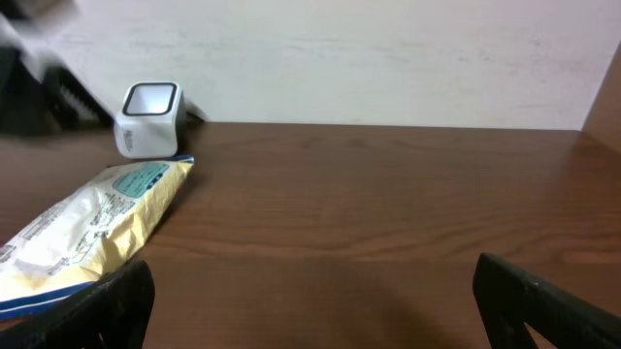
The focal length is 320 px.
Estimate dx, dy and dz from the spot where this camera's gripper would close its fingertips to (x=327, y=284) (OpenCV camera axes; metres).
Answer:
(0.018, 0.068, 0.196)

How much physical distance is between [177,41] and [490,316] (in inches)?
23.14

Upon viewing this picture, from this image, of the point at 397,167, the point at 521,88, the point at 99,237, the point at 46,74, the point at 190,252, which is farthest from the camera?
the point at 521,88

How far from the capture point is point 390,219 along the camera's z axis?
0.370m

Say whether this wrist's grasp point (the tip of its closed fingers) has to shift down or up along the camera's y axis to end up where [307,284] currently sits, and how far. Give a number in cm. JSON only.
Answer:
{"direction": "down", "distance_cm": 6.8}

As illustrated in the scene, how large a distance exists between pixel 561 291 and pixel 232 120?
591 mm

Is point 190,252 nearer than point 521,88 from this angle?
Yes

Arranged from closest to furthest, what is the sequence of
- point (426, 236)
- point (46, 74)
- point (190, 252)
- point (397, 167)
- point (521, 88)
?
point (46, 74), point (190, 252), point (426, 236), point (397, 167), point (521, 88)

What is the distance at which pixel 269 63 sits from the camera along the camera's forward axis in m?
0.553

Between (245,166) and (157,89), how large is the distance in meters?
0.197

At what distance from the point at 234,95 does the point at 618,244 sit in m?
0.577

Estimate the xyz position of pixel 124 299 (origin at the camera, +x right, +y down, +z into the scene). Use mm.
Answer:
(-46, 31, 78)

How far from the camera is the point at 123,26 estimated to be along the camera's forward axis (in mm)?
523

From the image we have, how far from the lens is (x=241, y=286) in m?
0.288

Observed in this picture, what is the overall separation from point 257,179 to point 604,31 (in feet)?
2.051

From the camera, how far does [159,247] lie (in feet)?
1.073

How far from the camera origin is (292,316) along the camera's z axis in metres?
0.263

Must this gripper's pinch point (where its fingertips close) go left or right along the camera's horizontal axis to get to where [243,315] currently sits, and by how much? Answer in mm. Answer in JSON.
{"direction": "left", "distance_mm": 54}

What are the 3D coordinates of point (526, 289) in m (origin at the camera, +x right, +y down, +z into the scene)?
(0.050, 0.027, 0.071)

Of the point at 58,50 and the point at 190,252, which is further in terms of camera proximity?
the point at 58,50

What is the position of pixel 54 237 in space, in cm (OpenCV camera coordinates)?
(-23.5, 5.9, 28.9)

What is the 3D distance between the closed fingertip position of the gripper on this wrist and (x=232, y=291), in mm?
212

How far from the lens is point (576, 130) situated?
60.6 centimetres

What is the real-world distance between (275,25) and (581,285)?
1.714 feet

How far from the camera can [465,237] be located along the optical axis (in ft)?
1.136

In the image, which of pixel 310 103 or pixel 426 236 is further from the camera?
pixel 310 103

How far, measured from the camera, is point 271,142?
1.768 feet
